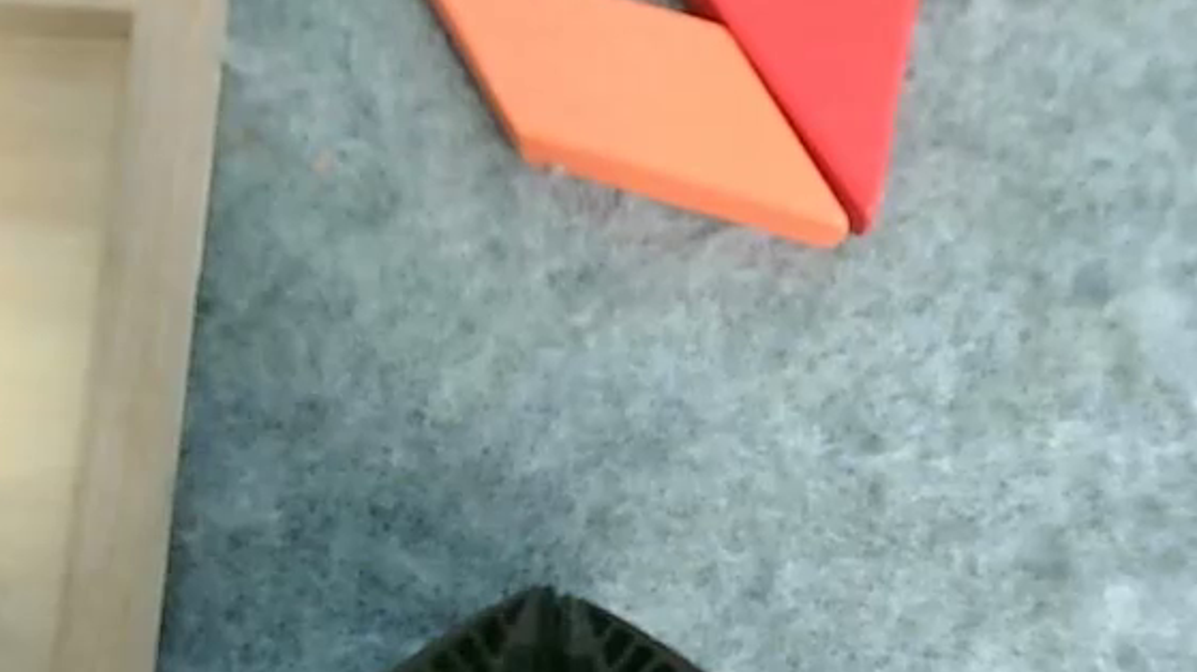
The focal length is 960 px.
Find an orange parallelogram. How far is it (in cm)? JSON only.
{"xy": [637, 95], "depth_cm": 13.7}
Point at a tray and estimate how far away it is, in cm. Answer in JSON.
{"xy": [67, 63], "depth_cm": 14.2}
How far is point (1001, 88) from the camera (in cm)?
14.8
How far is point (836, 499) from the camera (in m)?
0.139
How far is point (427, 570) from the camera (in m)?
0.136
